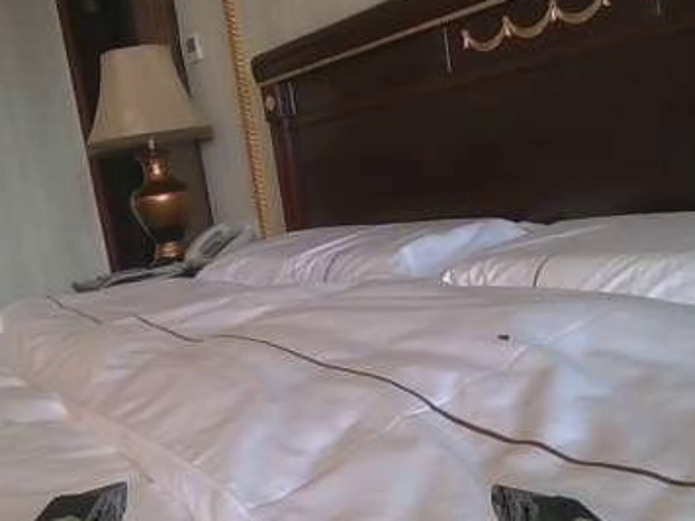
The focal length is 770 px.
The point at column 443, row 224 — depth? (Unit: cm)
Approximately 169.0 centimetres

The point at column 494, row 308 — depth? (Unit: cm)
Approximately 76.0 centimetres

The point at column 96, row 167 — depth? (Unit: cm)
Approximately 373.2 centimetres

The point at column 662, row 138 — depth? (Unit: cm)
Approximately 139.4 centimetres

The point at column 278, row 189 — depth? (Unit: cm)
Approximately 242.6 centimetres

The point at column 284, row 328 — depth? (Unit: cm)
Approximately 86.5 centimetres

